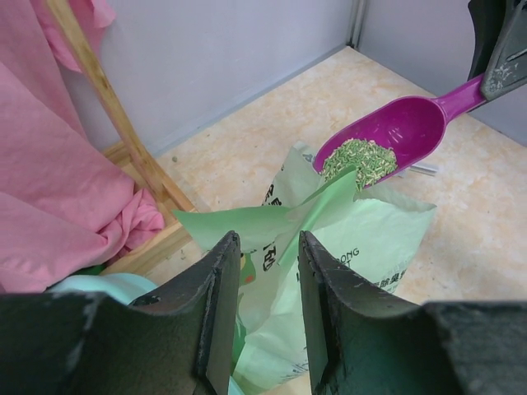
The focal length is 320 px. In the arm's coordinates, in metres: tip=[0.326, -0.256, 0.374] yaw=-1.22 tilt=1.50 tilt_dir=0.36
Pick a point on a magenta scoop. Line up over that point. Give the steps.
Magenta scoop: at (408, 127)
Going straight down, the gripper lands at: (279, 315)
Gap right in the picture: about 0.122 m
Gap up in the picture: about 0.154 m
Picture right, in the arm's axes = (cos(yaw), sin(yaw)) = (cos(-1.22), sin(-1.22)) = (0.344, -0.939)
Picture up, in the arm's axes = (-sin(yaw), cos(yaw)) = (0.939, 0.344)
Move = gap right * picture right + gap up * picture up = 0.122 * (0.344, -0.939) + 0.154 * (0.939, 0.344) = (0.187, -0.062) m
Goal = tip + move = (0.326, -0.256) + (0.187, -0.062) = (0.513, -0.318) m
Length of the move = sqrt(0.187^2 + (-0.062)^2) = 0.197 m
Lined up before the move (within 0.02 m)? 0.197 >= 0.02, so no
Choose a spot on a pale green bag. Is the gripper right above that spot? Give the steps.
Pale green bag: at (374, 228)
Going straight down, the gripper lands at: (279, 315)
Gap right in the picture: about 0.084 m
Gap up in the picture: about 0.072 m
Picture right, in the arm's axes = (cos(yaw), sin(yaw)) = (cos(-1.22), sin(-1.22)) = (0.344, -0.939)
Picture up, in the arm's axes = (-sin(yaw), cos(yaw)) = (0.939, 0.344)
Move = gap right * picture right + gap up * picture up = 0.084 * (0.344, -0.939) + 0.072 * (0.939, 0.344) = (0.097, -0.054) m
Goal = tip + move = (0.326, -0.256) + (0.097, -0.054) = (0.423, -0.310) m
Length of the move = sqrt(0.097^2 + (-0.054)^2) = 0.111 m
Lined up (within 0.02 m)? 0.111 >= 0.02, so no
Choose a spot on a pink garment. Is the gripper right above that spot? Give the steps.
Pink garment: at (72, 211)
Going straight down, the gripper lands at: (279, 315)
Gap right in the picture: about -0.285 m
Gap up in the picture: about 0.166 m
Picture right, in the arm's axes = (cos(yaw), sin(yaw)) = (cos(-1.22), sin(-1.22)) = (0.344, -0.939)
Picture up, in the arm's axes = (-sin(yaw), cos(yaw)) = (0.939, 0.344)
Move = gap right * picture right + gap up * picture up = -0.285 * (0.344, -0.939) + 0.166 * (0.939, 0.344) = (0.058, 0.325) m
Goal = tip + move = (0.326, -0.256) + (0.058, 0.325) = (0.384, 0.069) m
Length of the move = sqrt(0.058^2 + 0.325^2) = 0.330 m
Lined up (within 0.02 m)? 0.330 >= 0.02, so no
